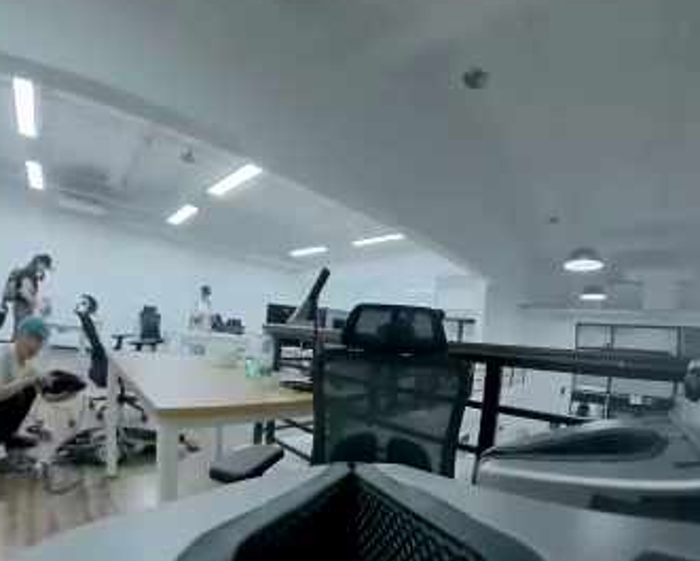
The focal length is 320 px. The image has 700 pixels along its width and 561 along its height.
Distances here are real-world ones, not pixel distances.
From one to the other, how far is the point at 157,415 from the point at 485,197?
462.7cm

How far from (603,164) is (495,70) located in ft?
6.452

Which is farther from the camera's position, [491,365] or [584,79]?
[584,79]

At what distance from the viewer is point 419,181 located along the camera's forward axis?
332.4cm

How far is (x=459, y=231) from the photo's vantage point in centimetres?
405.3

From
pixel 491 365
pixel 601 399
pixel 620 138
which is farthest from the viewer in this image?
pixel 601 399

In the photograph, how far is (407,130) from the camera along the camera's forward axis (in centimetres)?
305.4

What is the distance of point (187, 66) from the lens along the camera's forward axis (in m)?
1.625

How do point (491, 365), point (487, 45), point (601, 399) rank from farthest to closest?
point (601, 399) > point (487, 45) > point (491, 365)

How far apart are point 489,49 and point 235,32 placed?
2.050m

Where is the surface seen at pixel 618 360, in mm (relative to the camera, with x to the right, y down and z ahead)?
(849, 238, 814)

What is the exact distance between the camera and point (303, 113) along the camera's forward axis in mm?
2261

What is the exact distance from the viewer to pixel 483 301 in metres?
5.375

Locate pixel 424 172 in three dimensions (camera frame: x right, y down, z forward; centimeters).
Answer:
(79.2, -116.9, 333.8)

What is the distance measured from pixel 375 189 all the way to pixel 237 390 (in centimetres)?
229.4

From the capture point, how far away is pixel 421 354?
3.338ft

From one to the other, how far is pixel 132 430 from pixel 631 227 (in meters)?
6.828

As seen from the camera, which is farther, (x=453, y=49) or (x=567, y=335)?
(x=567, y=335)

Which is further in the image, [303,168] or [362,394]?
[303,168]

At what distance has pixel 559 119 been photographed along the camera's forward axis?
2874 millimetres

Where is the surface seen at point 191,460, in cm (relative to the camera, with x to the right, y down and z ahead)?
(-106.6, 118.9, 180.8)

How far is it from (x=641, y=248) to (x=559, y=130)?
11.979 feet

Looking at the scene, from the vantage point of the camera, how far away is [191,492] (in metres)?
1.426
